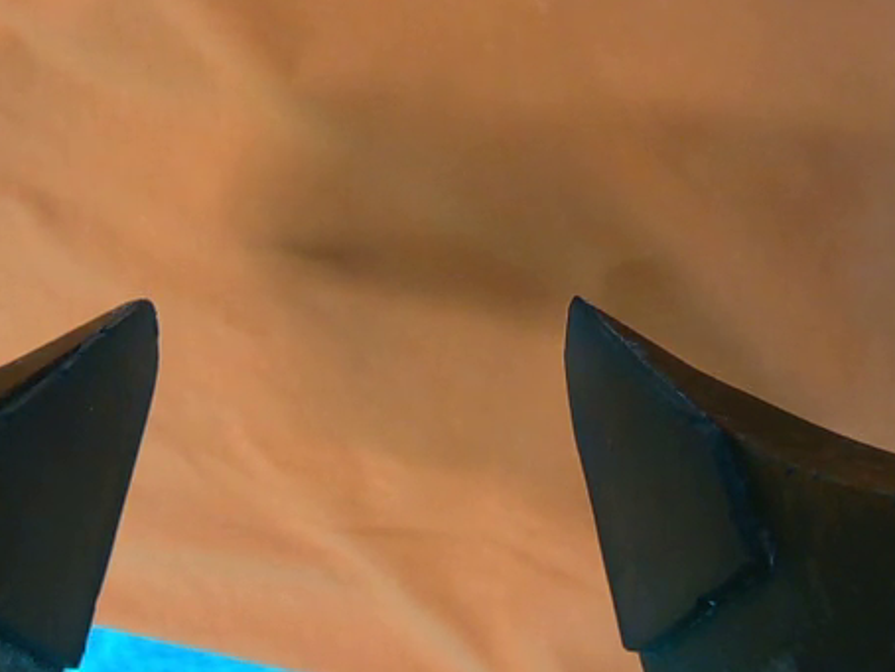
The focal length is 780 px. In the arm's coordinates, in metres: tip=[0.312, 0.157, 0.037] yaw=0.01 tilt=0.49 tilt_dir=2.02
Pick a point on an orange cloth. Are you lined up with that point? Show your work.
Orange cloth: pixel (357, 62)
Going straight down, the gripper lands at: (386, 264)
Error right in the picture ≈ -0.006 m
Error up in the picture ≈ 0.045 m
Picture right, in the arm's axes = (cos(yaw), sin(yaw)) = (cos(0.01), sin(0.01)) = (1.000, 0.010)
Picture up, in the arm's axes = (-sin(yaw), cos(yaw)) = (-0.010, 1.000)
Move = error right · picture right + error up · picture up = -0.006 · (1.000, 0.010) + 0.045 · (-0.010, 1.000) = (-0.006, 0.045) m
New position = tip + move = (0.312, 0.157) + (-0.006, 0.045) = (0.306, 0.202) m
Distance to move = √((-0.006)² + 0.045²) = 0.045 m
Lined up (within 0.02 m)? 0.045 ≥ 0.02, so no
